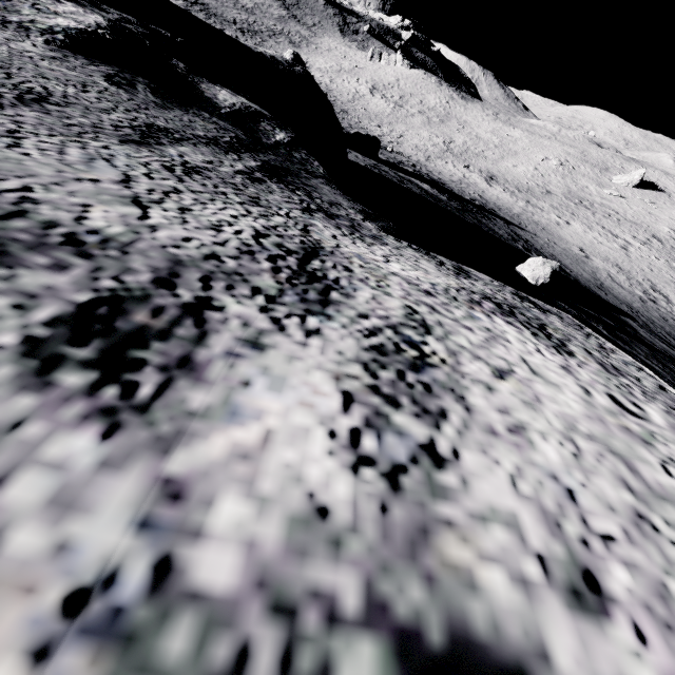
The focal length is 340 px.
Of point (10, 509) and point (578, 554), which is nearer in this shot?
point (10, 509)

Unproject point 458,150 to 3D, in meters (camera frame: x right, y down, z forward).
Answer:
(15.63, -24.23, 43.69)

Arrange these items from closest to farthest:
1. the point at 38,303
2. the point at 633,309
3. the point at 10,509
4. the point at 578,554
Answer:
the point at 10,509, the point at 578,554, the point at 38,303, the point at 633,309

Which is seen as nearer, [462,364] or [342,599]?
[342,599]

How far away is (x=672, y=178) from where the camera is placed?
5034cm

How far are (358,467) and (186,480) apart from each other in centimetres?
20

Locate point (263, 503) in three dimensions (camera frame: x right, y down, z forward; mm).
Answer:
(-77, 173, 351)

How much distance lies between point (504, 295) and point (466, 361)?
80 cm

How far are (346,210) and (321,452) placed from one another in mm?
1657

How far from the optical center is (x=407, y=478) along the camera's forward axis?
0.43m

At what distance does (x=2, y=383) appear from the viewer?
38 centimetres

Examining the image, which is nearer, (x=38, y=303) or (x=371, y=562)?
(x=371, y=562)

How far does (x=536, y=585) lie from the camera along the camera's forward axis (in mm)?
365

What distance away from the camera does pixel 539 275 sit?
6309mm

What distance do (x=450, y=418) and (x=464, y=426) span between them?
0.02 m

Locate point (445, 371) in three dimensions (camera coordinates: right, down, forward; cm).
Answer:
(21, 7, 66)

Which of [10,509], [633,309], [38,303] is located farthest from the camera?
[633,309]

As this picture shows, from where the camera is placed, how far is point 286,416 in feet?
1.51

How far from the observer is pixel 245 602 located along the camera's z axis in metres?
0.28

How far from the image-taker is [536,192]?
36.5 meters

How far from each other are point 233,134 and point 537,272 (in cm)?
604

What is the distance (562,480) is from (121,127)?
188 centimetres

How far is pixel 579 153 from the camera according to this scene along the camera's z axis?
50.9 m
